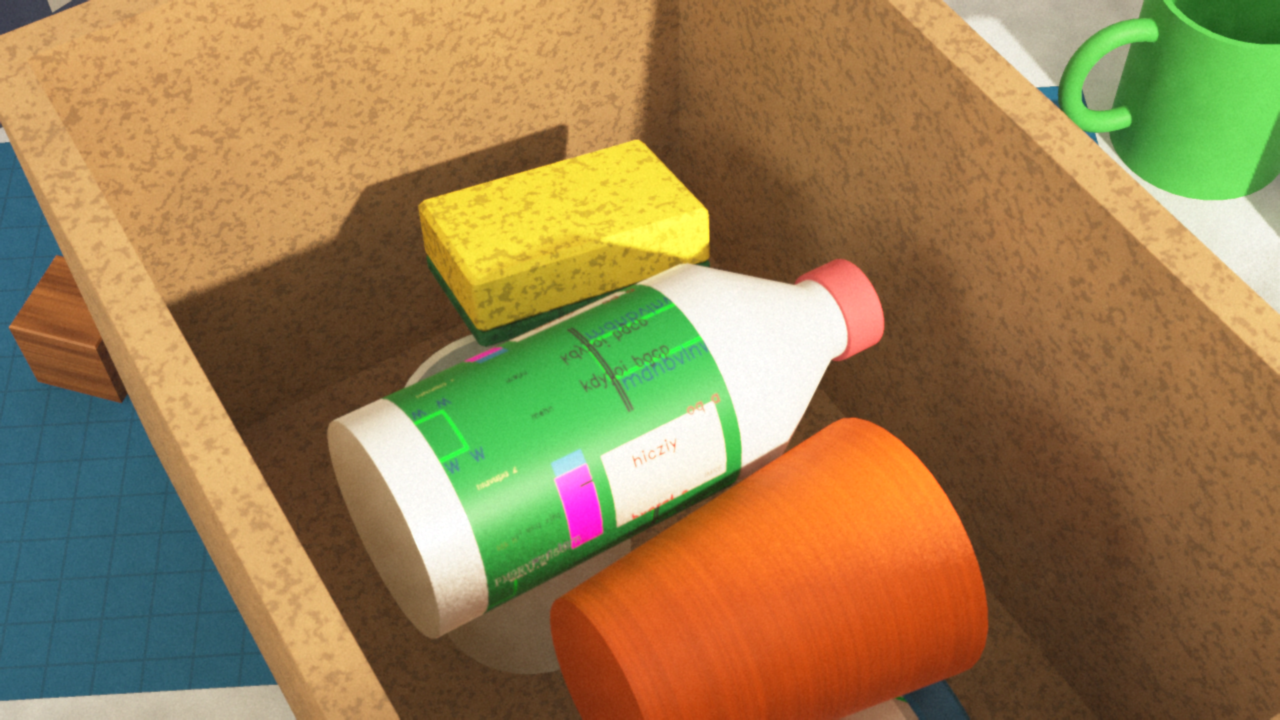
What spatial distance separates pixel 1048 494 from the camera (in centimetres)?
55.6

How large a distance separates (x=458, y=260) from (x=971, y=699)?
24.5cm

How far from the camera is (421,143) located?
2.026 ft

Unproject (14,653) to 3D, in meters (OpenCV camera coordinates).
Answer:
(-0.236, 0.111, 0.626)

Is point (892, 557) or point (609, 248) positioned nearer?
point (892, 557)

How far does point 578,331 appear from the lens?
47.8 centimetres

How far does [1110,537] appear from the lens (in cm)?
53.3

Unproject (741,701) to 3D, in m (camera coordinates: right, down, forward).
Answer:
(0.027, 0.092, 0.446)

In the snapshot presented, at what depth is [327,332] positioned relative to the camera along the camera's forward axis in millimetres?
666

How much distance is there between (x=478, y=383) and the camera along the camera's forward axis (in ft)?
1.52

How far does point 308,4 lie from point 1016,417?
0.27 meters

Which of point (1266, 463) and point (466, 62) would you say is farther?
point (466, 62)

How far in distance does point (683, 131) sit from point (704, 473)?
0.25 metres

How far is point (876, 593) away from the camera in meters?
0.46

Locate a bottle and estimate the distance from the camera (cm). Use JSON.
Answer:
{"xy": [588, 430], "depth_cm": 46.0}

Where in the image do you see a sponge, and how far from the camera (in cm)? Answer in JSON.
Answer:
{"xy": [560, 238], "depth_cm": 55.9}

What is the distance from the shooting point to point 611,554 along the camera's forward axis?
1.894 ft

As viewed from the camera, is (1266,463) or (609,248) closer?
(1266,463)

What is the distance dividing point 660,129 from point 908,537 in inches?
10.98
